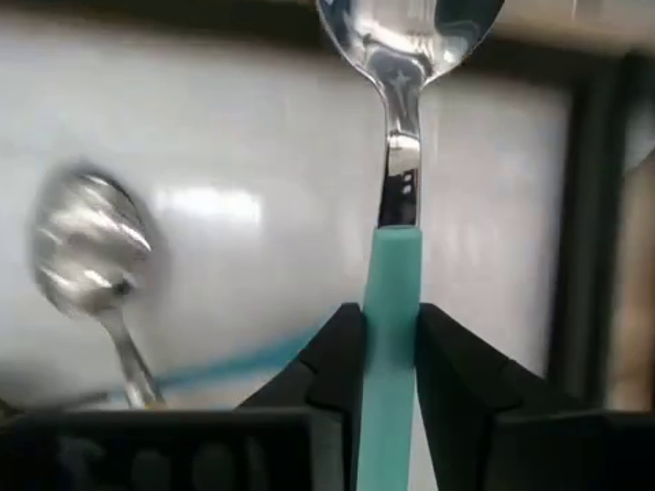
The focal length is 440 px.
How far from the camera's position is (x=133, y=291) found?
0.19 meters

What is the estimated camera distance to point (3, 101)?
197 mm

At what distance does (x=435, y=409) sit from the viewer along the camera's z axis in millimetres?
81

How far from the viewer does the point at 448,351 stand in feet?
0.25

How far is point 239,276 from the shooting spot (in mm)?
197

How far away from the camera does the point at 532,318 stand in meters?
0.20

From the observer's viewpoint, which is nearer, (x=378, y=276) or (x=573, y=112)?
(x=378, y=276)

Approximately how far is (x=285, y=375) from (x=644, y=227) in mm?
199

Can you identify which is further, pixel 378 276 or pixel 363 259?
pixel 363 259

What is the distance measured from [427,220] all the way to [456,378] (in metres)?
0.14

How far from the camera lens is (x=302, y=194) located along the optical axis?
0.20 m

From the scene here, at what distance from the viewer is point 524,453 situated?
0.161ft

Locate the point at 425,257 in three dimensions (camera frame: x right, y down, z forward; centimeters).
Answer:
(4.5, 0.5, 20.2)

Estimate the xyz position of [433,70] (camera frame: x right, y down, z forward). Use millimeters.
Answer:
(26, -43, 107)

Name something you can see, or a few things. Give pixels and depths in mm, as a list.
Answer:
- silver-bowled spoon (399, 124): 107 mm

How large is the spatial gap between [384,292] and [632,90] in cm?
18.2

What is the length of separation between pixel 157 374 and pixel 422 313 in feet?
0.46

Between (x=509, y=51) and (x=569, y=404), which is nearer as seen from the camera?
(x=569, y=404)
